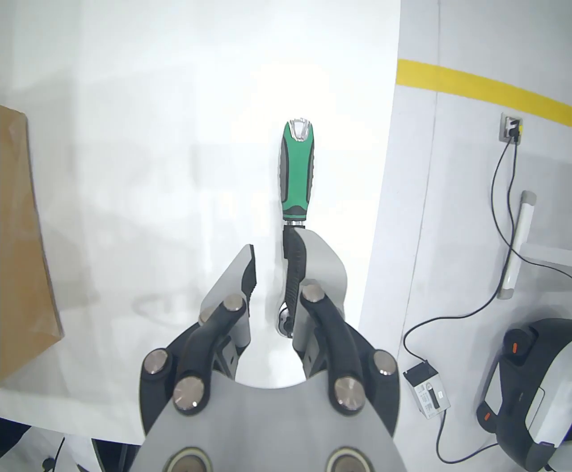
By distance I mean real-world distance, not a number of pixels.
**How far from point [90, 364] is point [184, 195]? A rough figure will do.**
225 millimeters

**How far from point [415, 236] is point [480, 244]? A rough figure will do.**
304 millimeters

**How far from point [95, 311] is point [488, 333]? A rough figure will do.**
1359 millimeters

